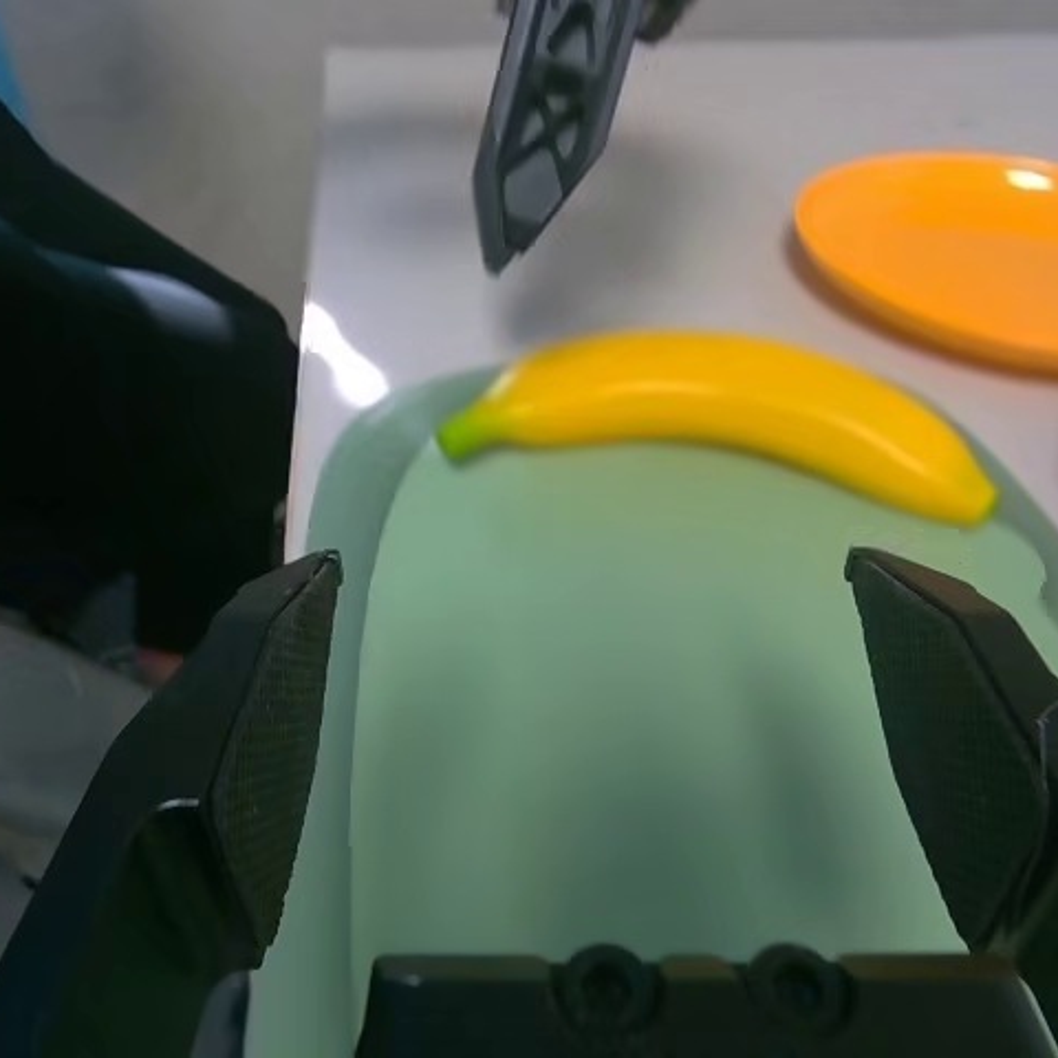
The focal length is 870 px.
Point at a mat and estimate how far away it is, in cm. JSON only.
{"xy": [649, 728], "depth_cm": 20.2}
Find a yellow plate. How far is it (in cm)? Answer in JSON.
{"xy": [1008, 254], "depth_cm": 38.2}
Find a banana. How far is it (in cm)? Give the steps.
Location: (724, 413)
Opposite edges: (492, 383), (966, 445)
Size in the image = √((966 − 492)² + (445 − 383)²) = 478 px
True size ≈ 14.4 cm
Depth = focal length × true size / size in the image = 870 × 14.4 / 478 = 26.2 cm
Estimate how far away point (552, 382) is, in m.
0.274
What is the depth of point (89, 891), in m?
0.070
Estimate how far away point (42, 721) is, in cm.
37.9
